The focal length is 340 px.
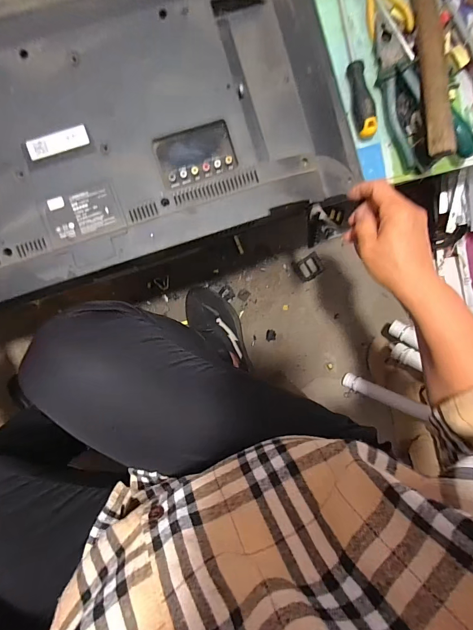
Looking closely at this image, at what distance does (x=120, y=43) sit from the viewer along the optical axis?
14.93 inches

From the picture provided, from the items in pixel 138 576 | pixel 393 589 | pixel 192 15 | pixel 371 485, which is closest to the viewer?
pixel 393 589

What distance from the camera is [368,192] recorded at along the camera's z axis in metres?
0.371

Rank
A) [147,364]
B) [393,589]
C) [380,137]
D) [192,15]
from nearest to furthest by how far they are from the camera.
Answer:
[393,589] < [147,364] < [192,15] < [380,137]

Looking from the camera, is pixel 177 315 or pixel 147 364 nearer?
pixel 147 364

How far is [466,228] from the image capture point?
0.684 meters

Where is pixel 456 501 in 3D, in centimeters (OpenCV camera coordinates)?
(12.3, 10.4, 18.8)

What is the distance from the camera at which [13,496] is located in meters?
0.340

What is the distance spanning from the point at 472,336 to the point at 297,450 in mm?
218

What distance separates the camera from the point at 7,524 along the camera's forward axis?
1.047ft

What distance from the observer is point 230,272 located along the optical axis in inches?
30.20

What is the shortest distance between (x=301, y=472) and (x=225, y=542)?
67mm

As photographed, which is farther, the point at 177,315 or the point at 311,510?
the point at 177,315

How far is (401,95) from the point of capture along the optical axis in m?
0.470

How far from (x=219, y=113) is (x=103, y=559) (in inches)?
17.55

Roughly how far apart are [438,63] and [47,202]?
506 mm

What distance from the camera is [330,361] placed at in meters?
0.801

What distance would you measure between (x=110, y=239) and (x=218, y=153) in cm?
16.3

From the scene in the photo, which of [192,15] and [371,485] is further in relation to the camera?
[192,15]

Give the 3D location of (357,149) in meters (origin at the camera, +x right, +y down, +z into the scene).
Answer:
(0.174, -0.238, 0.485)

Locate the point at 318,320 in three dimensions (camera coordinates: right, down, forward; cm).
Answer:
(19.2, 1.2, 79.6)

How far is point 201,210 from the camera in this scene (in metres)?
0.385

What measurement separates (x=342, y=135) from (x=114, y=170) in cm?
30.5
